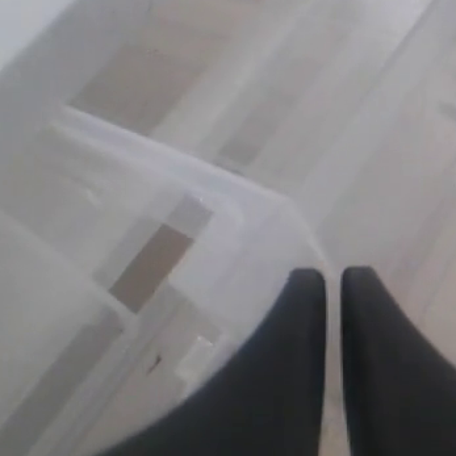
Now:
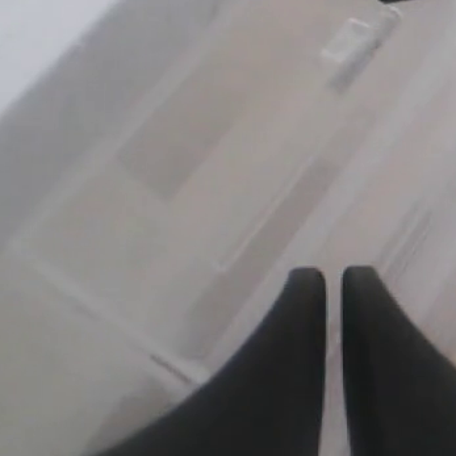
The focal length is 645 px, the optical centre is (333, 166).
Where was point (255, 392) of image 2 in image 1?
on the gripper
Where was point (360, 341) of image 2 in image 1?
on the gripper
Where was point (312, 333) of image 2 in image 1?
on the gripper
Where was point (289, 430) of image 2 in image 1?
on the gripper
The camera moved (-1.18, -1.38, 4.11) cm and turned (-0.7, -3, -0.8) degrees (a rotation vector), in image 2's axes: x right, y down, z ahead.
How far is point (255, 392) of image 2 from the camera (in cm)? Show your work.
Same point in image 1: it moves with the camera, so can't triangulate
Depth ≈ 7.3 cm
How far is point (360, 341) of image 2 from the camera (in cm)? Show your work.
Same point in image 1: it moves with the camera, so can't triangulate
Depth ≈ 8.7 cm
